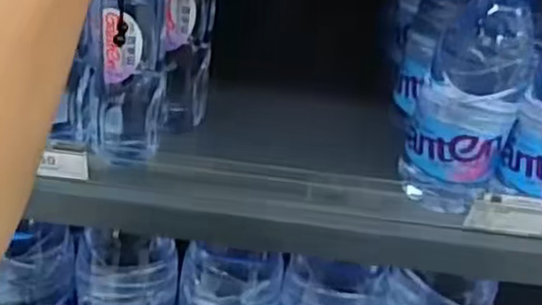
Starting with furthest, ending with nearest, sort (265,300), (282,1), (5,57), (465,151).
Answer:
1. (282,1)
2. (265,300)
3. (465,151)
4. (5,57)

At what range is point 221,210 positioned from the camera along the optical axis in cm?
57.1

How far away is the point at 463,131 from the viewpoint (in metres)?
0.53

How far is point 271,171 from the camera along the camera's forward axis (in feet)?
1.86

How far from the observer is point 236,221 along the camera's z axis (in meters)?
0.58

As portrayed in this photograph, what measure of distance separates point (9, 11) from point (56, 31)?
0.02m

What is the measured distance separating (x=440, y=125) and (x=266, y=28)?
1.029 ft

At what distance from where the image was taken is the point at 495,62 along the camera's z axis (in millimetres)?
500

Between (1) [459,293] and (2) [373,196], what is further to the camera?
(1) [459,293]

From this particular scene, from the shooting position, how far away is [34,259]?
691 mm

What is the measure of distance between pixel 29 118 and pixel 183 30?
24.3 cm

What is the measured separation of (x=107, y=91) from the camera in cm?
52.7

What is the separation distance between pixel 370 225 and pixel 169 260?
21.6 centimetres

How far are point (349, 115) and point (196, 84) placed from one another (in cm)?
21.6

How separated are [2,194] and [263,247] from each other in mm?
312

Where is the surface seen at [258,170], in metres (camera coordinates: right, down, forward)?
(-0.011, 0.014, 0.570)

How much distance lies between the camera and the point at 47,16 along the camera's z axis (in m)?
0.30

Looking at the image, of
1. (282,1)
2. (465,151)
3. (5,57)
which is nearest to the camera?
(5,57)

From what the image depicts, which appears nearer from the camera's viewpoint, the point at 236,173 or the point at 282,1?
the point at 236,173

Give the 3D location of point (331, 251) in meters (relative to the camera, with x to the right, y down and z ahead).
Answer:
(0.050, 0.083, 0.614)

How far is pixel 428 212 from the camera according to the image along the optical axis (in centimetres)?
56.5

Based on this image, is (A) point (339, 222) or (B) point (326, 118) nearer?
(A) point (339, 222)

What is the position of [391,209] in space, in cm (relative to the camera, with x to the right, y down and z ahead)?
(9.3, 4.4, 56.9)
